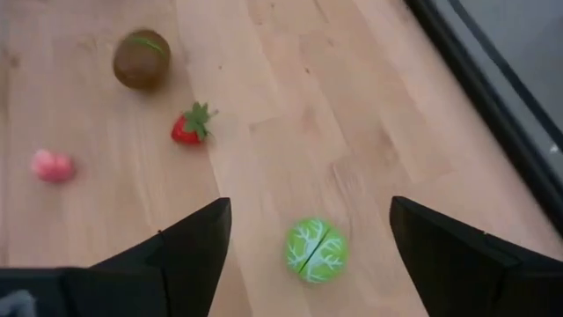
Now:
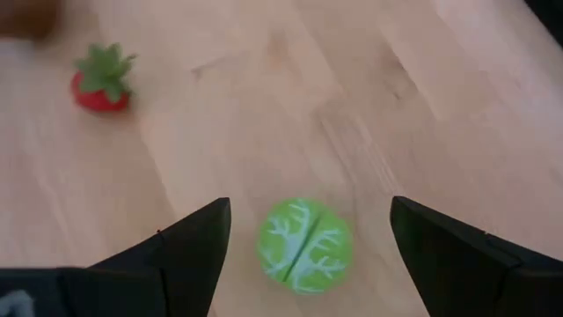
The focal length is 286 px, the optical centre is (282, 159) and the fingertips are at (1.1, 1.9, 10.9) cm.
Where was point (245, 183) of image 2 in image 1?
[278, 204]
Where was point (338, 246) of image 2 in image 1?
[339, 249]
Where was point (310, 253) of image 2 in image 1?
[321, 251]
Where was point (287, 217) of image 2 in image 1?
[308, 227]
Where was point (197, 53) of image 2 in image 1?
[255, 114]
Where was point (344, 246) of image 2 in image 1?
[343, 251]
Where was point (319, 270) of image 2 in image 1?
[326, 264]
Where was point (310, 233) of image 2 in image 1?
[322, 239]
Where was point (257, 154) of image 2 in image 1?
[288, 186]
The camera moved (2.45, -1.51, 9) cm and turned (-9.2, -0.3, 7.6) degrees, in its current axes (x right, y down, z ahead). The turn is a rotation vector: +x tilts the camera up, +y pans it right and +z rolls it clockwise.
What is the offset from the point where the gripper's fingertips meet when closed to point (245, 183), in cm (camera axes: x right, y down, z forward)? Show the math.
In image 1: (278, 204)
Lens distortion: small
Without the rotation = (278, 204) rotated by (9.2, 0.3, -7.6) degrees = (282, 158)
Parallax in x = 282 - 245 = 37 px
Pixels from centre = 282 - 282 = 0 px
Depth = (focal length * move right - pixels from centre * move ahead) / parallax = (286 * 2.45 - 0 * 9) / 37 = (700.7 - 0) / 37 = 700.7 / 37 = 18.9 cm
Right of the camera = (x - centre x) * depth / focal length = (245 - 282) * 18.9 / 286 = -2.4 cm
Down from the camera = (y - centre y) * depth / focal length = (183 - 159) * 18.9 / 286 = 1.6 cm
From the fingertips = (right, down, depth) - fingertips = (-2.4, 1.6, 18.9) - (1.1, 1.9, 10.9) = (-3.5, -0.3, 8.0) cm
Between the fingers? no
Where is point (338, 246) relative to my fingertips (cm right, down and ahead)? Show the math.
In image 1: (339, 249)
Lens distortion: small
Without the rotation = (339, 249) rotated by (9.2, 0.3, -7.6) degrees = (347, 193)
Parallax in y = 193 - 246 = -53 px
Pixels from centre = 193 - 159 = 34 px
Depth = (focal length * move down - pixels from centre * move ahead) / parallax = (286 * (-1.51) - 34 * 9) / (-53) = (-431.86 - 306) / (-53) = -737.86 / (-53) = 13.9 cm
Right of the camera = (x - centre x) * depth / focal length = (338 - 282) * 13.9 / 286 = 2.7 cm
Down from the camera = (y - centre y) * depth / focal length = (246 - 159) * 13.9 / 286 = 4.2 cm
From the fingertips = (right, down, depth) - fingertips = (2.7, 4.2, 13.9) - (1.1, 1.9, 10.9) = (1.6, 2.3, 3.0) cm
Between the fingers? no
